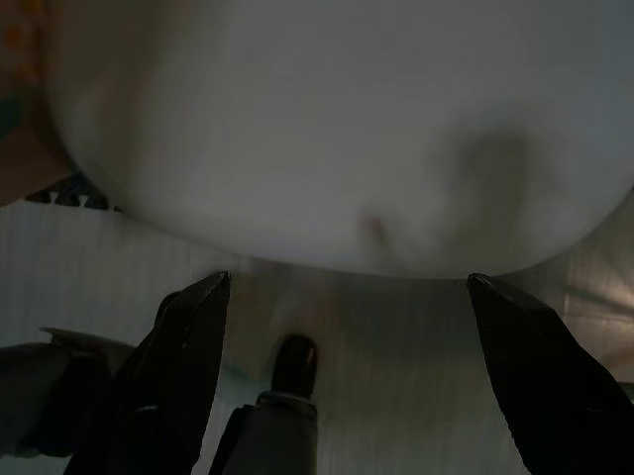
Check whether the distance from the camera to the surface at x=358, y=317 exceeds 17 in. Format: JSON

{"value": true}

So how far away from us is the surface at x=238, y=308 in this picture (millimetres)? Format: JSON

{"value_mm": 654}

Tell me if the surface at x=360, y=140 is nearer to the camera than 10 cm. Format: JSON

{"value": false}

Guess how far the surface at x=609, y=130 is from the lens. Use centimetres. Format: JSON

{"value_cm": 22.1}

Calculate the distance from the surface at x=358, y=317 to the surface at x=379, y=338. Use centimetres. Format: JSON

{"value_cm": 4.8}

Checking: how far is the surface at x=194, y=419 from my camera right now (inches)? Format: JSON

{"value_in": 3.2}

